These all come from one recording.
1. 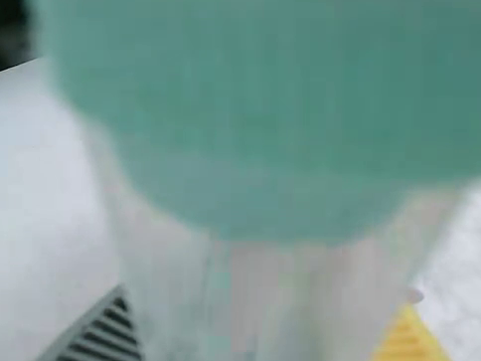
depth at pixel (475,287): 23 cm
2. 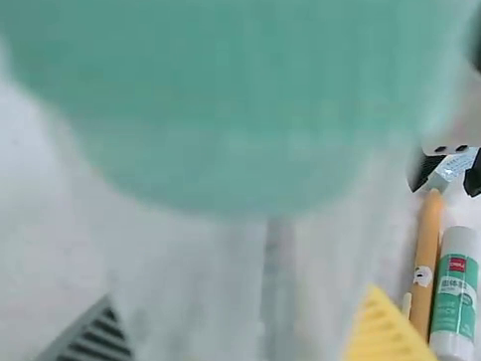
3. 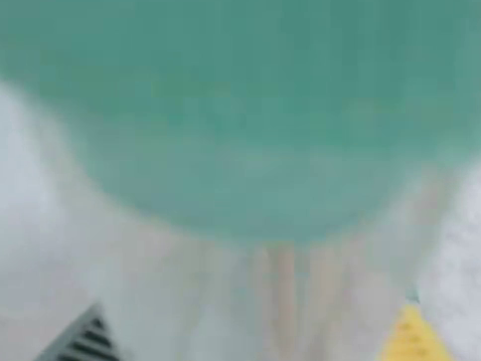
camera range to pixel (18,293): 25 cm
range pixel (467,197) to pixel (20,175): 29 cm
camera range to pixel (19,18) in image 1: 54 cm
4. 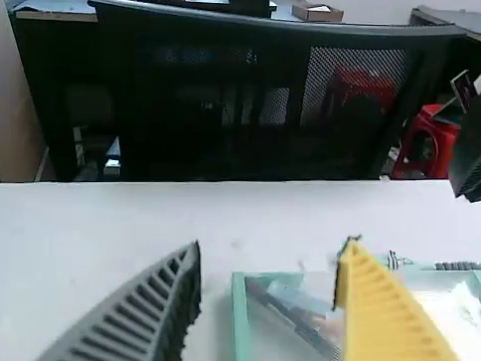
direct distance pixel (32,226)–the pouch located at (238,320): 23 cm
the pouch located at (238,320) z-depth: 35 cm
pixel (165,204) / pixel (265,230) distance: 11 cm
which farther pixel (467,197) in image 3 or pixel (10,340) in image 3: pixel (467,197) in image 3
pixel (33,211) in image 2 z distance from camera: 28 cm
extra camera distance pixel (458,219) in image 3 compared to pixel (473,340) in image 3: 5 cm
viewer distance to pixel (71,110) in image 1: 36 cm
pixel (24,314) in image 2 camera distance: 23 cm
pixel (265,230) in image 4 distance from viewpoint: 45 cm
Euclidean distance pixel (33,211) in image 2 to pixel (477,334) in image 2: 26 cm
